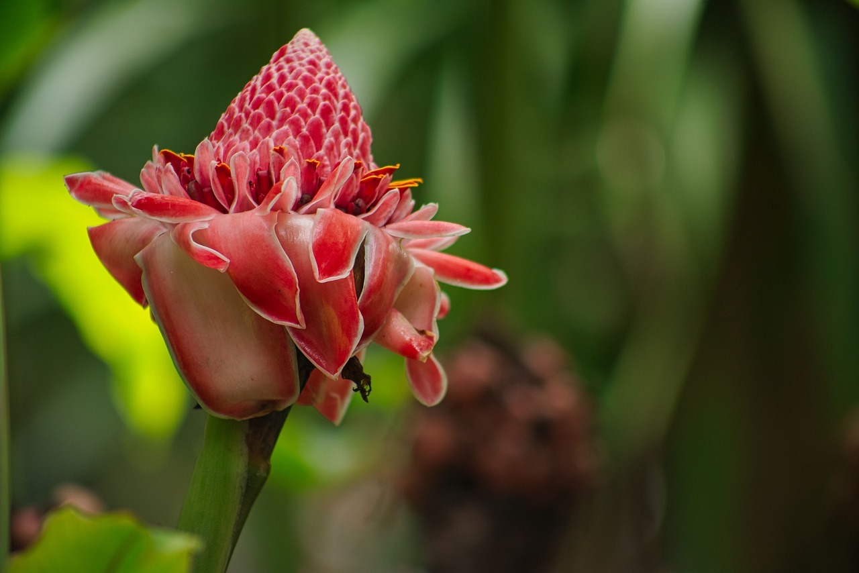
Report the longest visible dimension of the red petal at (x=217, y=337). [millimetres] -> roughly 60 millimetres
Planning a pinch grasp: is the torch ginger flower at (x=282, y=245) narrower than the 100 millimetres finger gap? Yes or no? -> no
